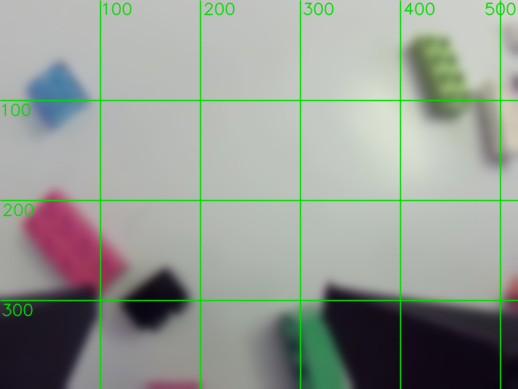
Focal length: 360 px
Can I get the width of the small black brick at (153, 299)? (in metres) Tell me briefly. Around 0.021 m, I'd say.
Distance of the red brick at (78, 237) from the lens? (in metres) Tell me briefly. The red brick at (78, 237) sits about 0.193 m away.
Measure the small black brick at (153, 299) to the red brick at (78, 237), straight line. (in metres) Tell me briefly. Roughly 0.056 m.
